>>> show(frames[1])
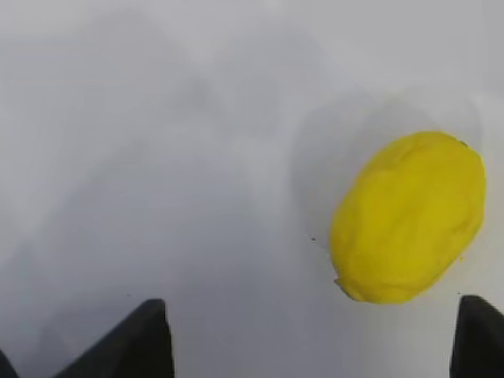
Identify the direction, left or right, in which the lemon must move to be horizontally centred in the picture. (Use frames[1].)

left

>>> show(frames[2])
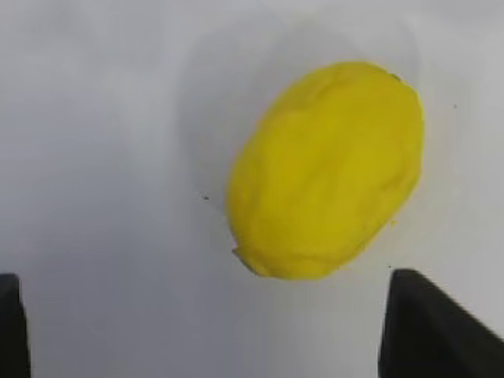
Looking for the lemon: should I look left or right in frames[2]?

right

